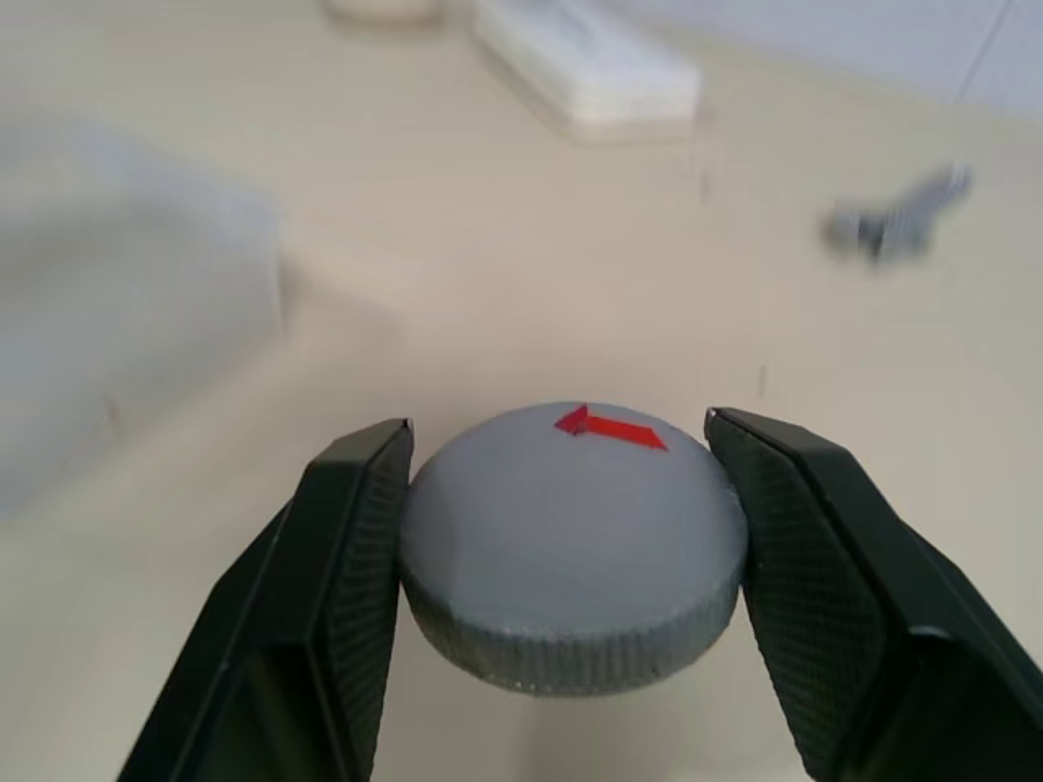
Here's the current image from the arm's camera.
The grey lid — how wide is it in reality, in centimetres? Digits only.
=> 4.3
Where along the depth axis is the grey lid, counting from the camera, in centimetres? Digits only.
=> 7.5
